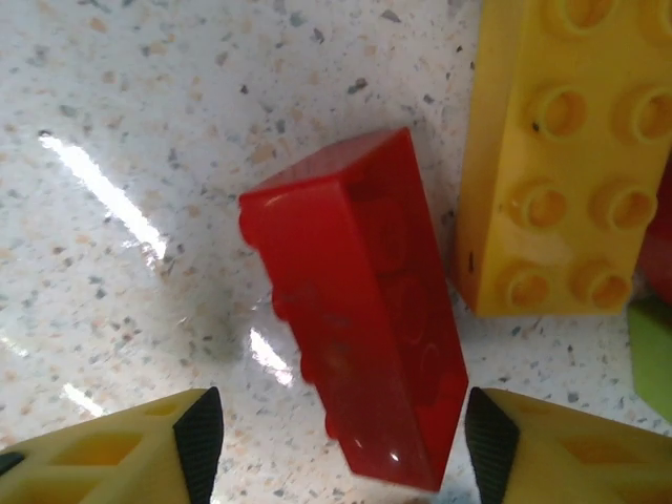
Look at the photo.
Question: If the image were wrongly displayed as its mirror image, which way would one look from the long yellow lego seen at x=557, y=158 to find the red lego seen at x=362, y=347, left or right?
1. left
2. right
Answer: 2

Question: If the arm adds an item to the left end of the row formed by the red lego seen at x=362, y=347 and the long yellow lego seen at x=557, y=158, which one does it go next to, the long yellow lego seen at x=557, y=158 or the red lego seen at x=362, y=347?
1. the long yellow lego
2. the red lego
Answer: 2

